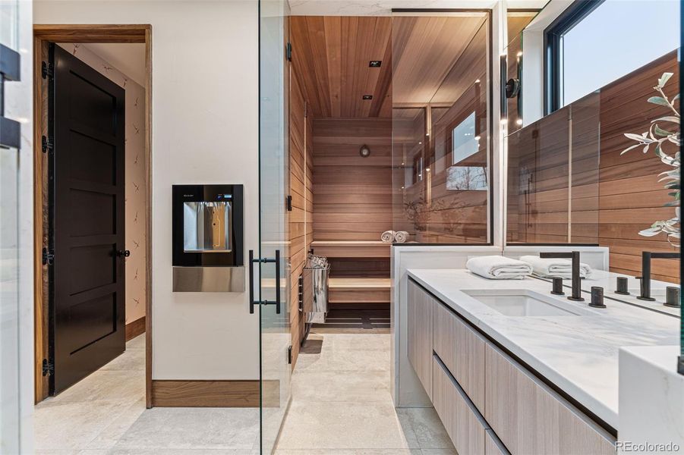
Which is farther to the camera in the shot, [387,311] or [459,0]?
[387,311]

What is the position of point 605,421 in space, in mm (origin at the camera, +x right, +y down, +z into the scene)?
(450, 331, 603)

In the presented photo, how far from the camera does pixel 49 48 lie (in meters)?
2.35

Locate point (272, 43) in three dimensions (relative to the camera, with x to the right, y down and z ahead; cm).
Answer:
(-35, -91, 175)

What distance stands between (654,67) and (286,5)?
189cm

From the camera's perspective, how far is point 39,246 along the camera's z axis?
2309 mm

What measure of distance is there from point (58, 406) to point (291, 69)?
9.03ft

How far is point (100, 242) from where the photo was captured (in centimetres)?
280

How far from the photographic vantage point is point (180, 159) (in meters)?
2.30

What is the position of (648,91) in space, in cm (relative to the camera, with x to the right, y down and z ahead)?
(98, -44, 113)

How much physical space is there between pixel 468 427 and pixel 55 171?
111 inches

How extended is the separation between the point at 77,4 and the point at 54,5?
149mm

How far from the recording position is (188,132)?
7.55 feet

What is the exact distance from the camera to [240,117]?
7.59 feet

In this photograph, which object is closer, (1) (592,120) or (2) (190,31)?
(1) (592,120)

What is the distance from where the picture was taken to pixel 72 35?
2287 millimetres

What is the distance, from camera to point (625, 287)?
1271mm

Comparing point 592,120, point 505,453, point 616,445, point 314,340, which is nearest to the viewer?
point 616,445

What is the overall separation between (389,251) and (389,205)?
72 centimetres

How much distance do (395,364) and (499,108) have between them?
1784 mm

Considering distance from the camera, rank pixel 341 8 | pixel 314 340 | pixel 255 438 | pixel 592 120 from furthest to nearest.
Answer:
pixel 314 340 > pixel 341 8 > pixel 255 438 > pixel 592 120

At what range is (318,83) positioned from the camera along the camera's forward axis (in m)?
3.49

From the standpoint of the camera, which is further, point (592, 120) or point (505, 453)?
point (592, 120)
